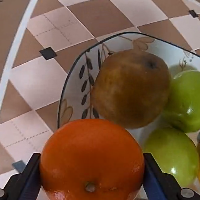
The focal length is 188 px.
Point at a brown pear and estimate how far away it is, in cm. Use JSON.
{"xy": [131, 89], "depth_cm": 12.2}
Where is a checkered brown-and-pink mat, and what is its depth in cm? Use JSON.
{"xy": [58, 27], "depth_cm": 18.8}
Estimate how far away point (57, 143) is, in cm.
8.9
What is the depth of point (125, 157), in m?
0.09
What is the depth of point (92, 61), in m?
0.17
